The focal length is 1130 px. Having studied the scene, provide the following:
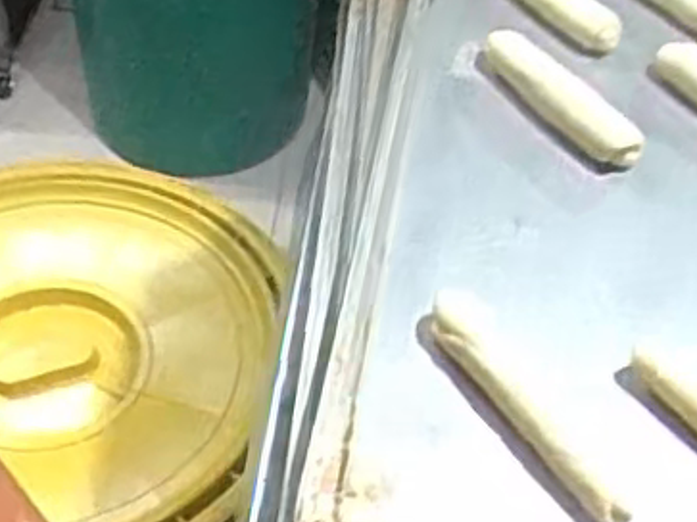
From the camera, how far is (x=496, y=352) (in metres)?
0.49

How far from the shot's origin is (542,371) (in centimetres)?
49.2

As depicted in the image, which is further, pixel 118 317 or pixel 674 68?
pixel 118 317

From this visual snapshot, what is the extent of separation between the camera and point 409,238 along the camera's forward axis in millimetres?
523

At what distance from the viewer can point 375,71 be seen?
62.6 centimetres

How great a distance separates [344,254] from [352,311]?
0.04 metres

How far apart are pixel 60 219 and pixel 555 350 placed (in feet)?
2.11

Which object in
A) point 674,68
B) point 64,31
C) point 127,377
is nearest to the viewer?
point 674,68

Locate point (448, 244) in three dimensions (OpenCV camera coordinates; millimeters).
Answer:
(45, -8, 519)

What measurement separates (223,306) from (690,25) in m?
0.45

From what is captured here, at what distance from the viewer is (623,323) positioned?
0.51 m

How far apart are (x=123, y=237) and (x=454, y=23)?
46.5 centimetres

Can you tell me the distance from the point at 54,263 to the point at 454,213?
0.56 m

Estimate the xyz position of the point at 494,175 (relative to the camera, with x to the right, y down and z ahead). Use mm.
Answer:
(71, -42, 560)

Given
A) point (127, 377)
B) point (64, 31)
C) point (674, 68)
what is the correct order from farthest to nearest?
1. point (64, 31)
2. point (127, 377)
3. point (674, 68)

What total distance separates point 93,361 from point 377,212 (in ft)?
1.46

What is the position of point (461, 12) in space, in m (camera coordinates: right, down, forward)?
(0.065, -0.144, 0.656)

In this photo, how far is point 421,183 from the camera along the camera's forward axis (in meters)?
0.55

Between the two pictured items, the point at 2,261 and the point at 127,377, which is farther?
the point at 2,261

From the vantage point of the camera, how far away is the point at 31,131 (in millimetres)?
1883

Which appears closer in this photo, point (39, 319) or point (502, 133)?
point (502, 133)

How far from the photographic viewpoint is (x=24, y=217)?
1.03 m

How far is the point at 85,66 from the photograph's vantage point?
6.057 ft
